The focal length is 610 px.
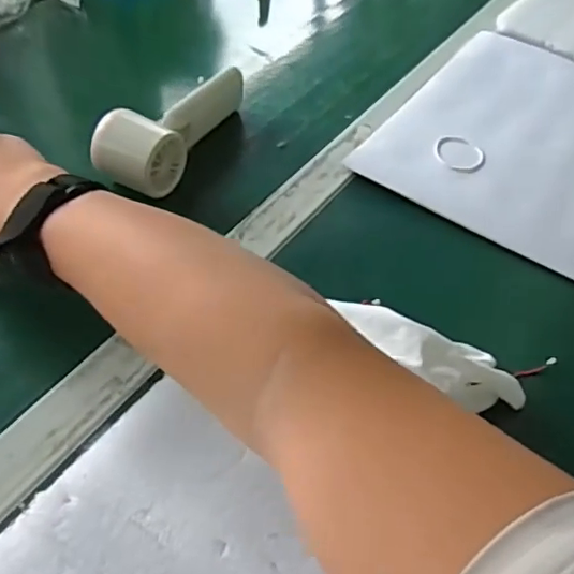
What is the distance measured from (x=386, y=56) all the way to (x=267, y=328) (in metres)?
1.147

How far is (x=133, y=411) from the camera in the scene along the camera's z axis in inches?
13.44

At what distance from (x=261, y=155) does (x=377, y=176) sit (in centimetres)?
11.0

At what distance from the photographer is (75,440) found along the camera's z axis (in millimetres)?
356

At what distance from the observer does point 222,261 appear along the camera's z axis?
0.914 ft

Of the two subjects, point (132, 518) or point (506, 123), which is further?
point (506, 123)

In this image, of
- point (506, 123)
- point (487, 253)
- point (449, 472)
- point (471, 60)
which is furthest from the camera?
point (471, 60)

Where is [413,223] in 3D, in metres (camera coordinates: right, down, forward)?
(0.107, -0.052, 0.510)

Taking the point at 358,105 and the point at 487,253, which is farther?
the point at 358,105

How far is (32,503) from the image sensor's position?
0.987 ft

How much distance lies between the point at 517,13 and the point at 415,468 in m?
0.699

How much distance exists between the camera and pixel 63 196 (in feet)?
1.061

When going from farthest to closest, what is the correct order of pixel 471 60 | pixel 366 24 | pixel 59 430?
pixel 366 24
pixel 471 60
pixel 59 430

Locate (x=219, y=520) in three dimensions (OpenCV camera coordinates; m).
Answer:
(-0.034, 0.119, 0.301)

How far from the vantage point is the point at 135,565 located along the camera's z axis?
0.282m

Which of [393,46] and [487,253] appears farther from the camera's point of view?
[393,46]

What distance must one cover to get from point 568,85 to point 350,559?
0.587m

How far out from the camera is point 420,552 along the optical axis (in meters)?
0.185

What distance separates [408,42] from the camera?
1.247 m

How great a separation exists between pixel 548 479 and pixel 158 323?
0.578 ft

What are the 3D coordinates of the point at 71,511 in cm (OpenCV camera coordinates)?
(-10.8, 11.3, 30.0)

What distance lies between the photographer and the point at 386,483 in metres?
0.197

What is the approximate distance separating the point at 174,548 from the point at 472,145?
16.84 inches
